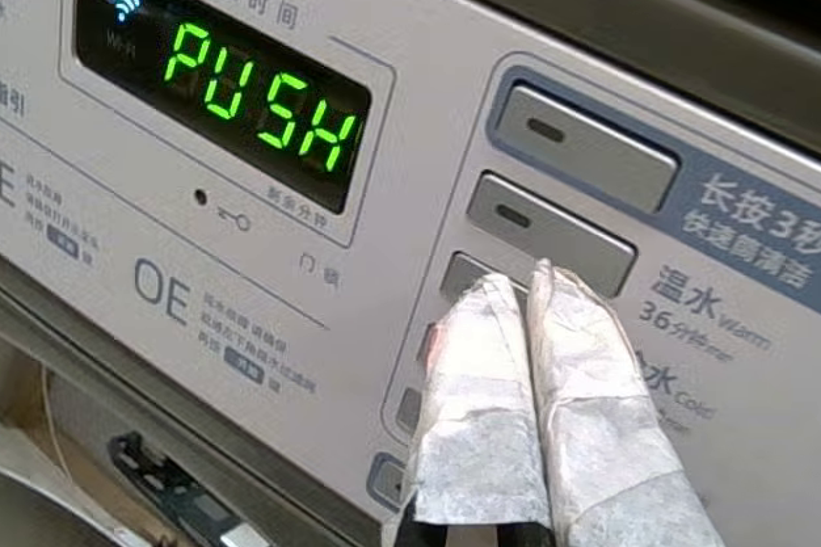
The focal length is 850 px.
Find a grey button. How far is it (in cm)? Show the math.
Position in the image: (546, 130)
Edge pixels: (503, 109), (668, 189)
Span in pixels = √((668 − 503)² + (189 − 109)²) = 183 px
Real span ≈ 2.9 cm
Distance from the camera = focal length × real span / span in pixels = 850 × 2.9 / 183 = 13.5 cm
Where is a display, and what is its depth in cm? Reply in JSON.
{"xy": [277, 108], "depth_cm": 16.1}
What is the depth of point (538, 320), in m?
0.12
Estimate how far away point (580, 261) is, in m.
0.14
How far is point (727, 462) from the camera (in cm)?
14.1
